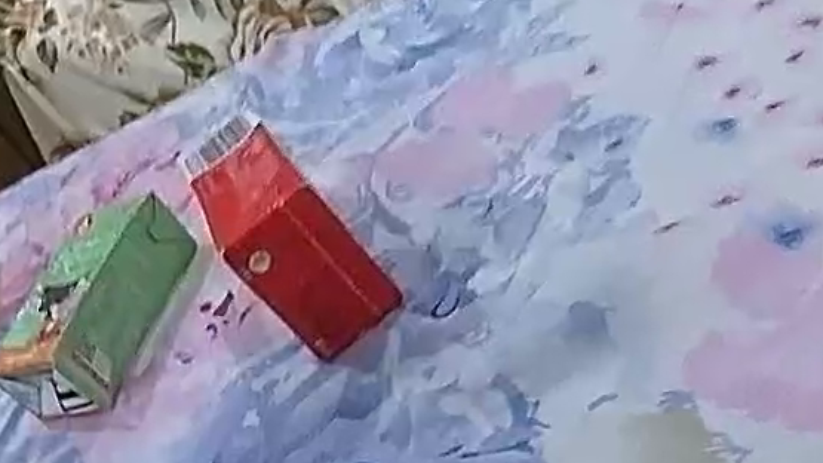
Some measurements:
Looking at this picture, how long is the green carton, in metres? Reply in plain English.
Judging from the image, the green carton is about 0.093 m long.

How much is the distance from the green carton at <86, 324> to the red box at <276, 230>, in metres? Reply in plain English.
The vector from the green carton at <86, 324> to the red box at <276, 230> has a length of 0.109 m.

